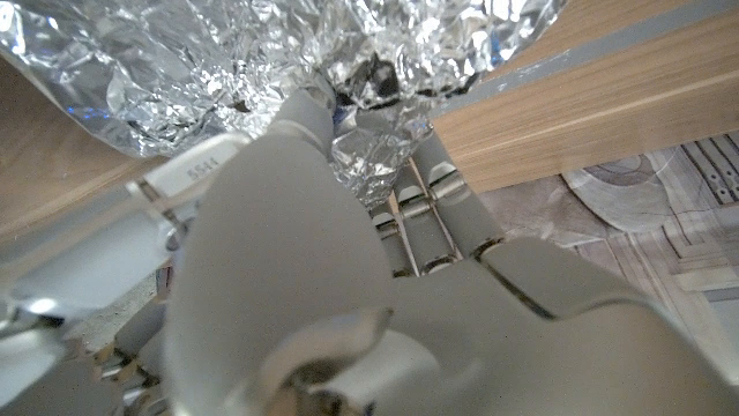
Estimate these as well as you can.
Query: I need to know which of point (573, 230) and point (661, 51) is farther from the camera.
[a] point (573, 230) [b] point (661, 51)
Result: a
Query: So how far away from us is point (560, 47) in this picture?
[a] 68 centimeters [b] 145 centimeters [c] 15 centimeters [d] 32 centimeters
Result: c
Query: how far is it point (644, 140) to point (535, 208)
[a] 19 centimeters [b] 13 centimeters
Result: b
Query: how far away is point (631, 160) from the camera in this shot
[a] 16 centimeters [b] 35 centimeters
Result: b
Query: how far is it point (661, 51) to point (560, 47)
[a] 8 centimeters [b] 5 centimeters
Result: a
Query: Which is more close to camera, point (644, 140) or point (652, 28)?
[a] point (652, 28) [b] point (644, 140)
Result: a
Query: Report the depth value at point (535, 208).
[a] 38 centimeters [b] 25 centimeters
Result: a
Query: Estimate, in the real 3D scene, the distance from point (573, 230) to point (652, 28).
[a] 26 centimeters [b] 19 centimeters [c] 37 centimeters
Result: a
